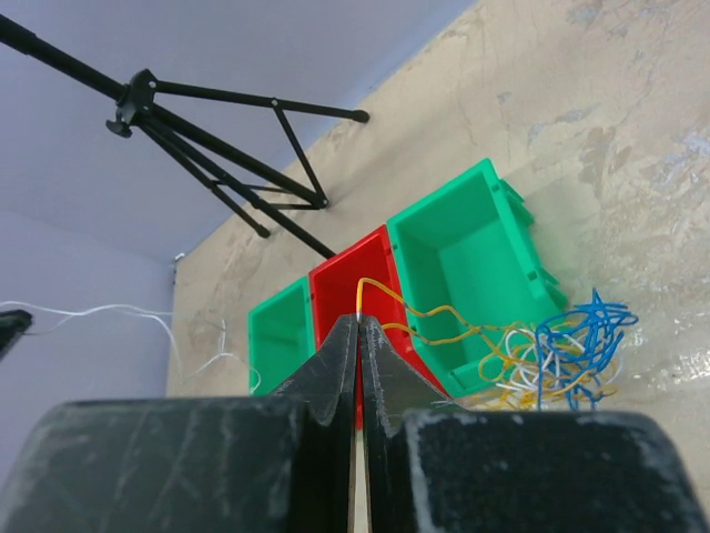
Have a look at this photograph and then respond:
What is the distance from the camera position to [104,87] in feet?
1.434

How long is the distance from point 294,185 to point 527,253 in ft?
1.205

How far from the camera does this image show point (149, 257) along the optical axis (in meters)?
1.011

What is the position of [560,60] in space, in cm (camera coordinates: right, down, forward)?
(21.1, -22.7, 46.2)

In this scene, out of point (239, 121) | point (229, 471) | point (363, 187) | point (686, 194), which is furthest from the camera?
point (239, 121)

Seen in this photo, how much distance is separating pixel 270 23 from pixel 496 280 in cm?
47.7

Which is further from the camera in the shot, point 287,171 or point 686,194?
point 287,171

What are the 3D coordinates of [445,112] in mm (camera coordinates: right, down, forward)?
(104, -205, 555)

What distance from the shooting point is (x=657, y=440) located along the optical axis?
1.25 inches

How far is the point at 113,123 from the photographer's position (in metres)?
0.453

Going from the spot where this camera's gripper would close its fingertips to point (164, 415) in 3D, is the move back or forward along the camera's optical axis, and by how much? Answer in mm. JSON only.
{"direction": "back", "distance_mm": 117}

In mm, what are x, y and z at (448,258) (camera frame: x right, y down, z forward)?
(93, -17, 478)

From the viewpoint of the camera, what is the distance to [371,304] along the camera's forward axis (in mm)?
536

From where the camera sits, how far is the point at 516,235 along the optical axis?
13.73 inches

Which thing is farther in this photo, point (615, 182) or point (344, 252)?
point (344, 252)

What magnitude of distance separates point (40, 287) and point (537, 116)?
896mm

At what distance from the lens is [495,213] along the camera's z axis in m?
0.443

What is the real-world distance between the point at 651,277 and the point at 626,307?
0.099 ft

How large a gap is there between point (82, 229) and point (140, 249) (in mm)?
119

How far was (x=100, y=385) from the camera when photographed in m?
0.816

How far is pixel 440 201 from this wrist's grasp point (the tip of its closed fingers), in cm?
29.4

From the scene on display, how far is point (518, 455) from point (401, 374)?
61 mm

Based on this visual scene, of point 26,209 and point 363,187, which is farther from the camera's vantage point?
point 26,209

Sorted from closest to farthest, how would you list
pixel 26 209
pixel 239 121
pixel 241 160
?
pixel 241 160 → pixel 239 121 → pixel 26 209

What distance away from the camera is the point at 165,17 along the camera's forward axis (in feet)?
1.921

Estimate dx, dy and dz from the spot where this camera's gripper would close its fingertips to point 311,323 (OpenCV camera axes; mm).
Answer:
(-57, 38, 334)

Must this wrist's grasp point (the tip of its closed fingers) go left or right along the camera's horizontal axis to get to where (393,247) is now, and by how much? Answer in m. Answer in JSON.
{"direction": "right", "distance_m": 0.031}
